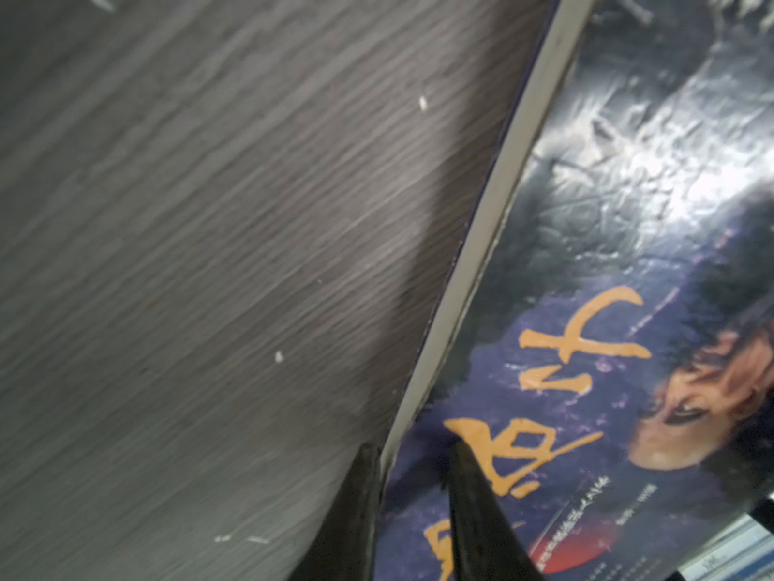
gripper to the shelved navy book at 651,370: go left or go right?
Right

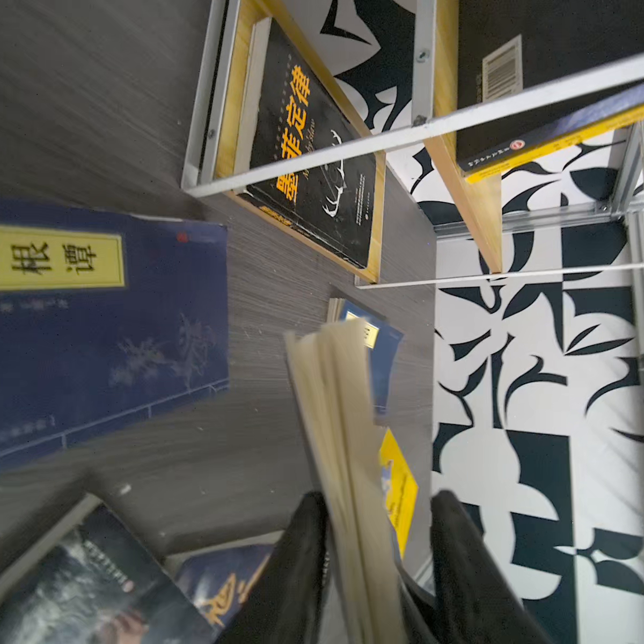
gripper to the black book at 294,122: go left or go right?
Left

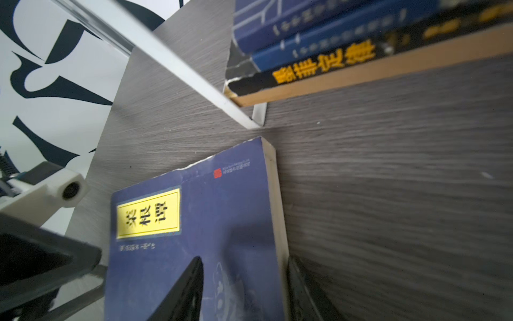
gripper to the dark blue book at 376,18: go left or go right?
Right

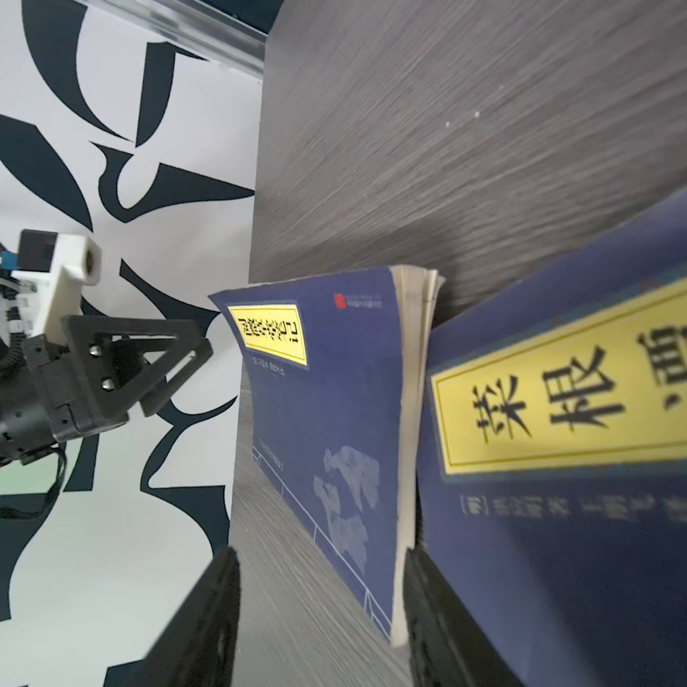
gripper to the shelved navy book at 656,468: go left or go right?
Right

